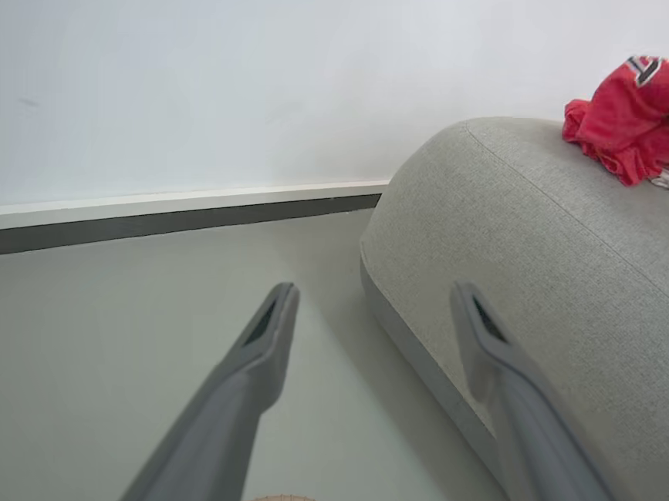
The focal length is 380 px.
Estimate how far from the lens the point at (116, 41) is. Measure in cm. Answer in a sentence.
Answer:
Measured from the camera, the point at (116, 41) is 39.6 cm away.
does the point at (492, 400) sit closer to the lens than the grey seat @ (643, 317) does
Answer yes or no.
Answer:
yes
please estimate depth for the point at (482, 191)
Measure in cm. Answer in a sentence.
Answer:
The camera sees the point at (482, 191) at a depth of 37.6 cm.
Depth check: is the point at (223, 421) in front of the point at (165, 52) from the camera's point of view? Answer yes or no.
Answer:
yes
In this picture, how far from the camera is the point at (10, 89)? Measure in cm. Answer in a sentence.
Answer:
The range from the camera to the point at (10, 89) is 37.8 cm.
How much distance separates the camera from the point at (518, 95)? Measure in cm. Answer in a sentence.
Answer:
Measured from the camera, the point at (518, 95) is 84.0 cm away.
